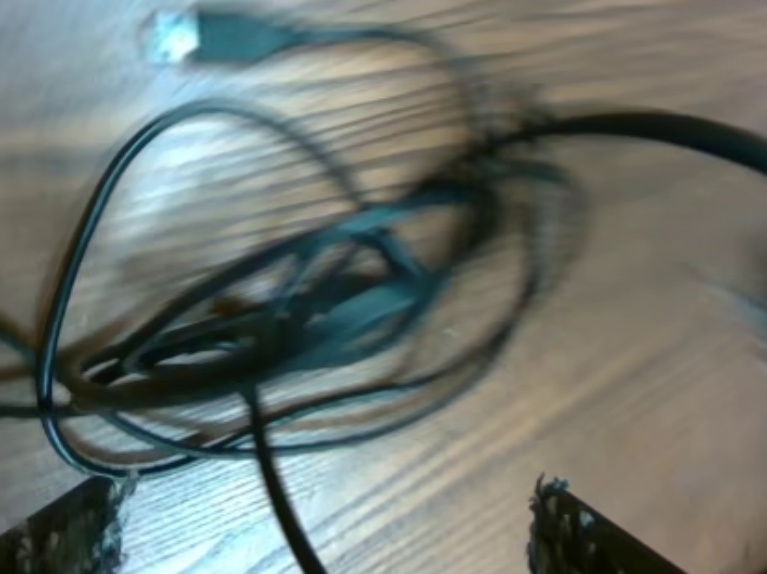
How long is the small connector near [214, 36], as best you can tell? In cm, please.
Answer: 5.3
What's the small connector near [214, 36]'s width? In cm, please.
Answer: 1.7
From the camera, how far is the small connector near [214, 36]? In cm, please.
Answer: 19.3
